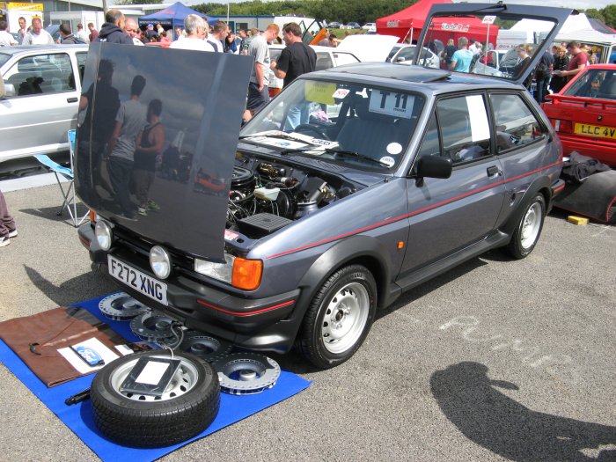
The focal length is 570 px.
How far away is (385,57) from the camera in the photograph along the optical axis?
1727cm

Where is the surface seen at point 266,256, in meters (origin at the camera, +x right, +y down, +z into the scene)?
(-0.22, 0.14, 3.05)

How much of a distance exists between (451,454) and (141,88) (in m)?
2.58

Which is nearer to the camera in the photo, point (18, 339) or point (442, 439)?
point (442, 439)

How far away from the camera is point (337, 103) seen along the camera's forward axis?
4457mm

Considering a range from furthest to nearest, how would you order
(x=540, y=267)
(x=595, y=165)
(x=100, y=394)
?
(x=595, y=165) → (x=540, y=267) → (x=100, y=394)

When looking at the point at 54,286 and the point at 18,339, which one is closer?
the point at 18,339

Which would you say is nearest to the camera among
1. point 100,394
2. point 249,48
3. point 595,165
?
point 100,394

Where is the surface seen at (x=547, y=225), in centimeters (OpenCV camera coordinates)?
(287, -6, 689)

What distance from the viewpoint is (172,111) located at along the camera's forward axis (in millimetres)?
3006

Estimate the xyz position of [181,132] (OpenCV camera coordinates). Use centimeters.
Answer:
(-65, -51, 295)

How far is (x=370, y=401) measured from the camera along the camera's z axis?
11.0ft

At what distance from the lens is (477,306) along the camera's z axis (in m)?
4.69

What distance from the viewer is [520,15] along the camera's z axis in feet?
18.4

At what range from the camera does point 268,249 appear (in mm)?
3072

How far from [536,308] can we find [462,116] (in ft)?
5.53

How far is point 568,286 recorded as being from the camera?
204 inches

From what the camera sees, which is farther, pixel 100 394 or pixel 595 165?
pixel 595 165

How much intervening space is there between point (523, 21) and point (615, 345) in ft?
11.1

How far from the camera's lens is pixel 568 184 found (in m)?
7.07

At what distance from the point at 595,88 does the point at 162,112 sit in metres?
7.27

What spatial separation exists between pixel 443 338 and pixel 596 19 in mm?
30772

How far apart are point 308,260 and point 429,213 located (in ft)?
4.06
